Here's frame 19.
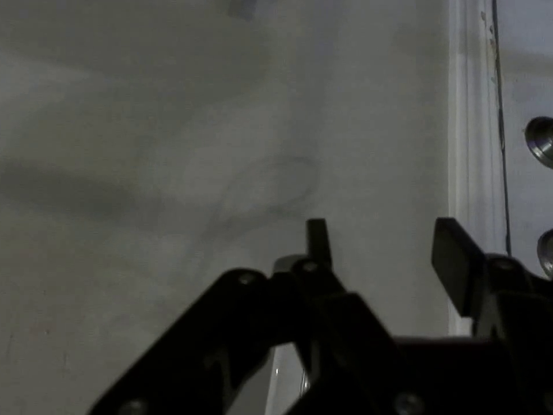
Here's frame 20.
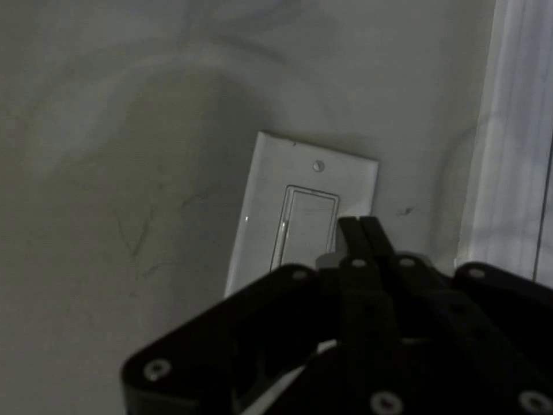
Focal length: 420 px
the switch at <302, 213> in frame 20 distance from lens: 25.3 cm.
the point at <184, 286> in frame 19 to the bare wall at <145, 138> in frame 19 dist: 13.3 cm.
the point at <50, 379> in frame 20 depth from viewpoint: 22.6 cm.
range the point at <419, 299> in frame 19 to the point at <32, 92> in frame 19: 37.3 cm.
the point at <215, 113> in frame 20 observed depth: 25.1 cm.
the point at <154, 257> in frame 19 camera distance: 34.4 cm.
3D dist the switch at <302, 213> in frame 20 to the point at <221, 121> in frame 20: 7.2 cm.
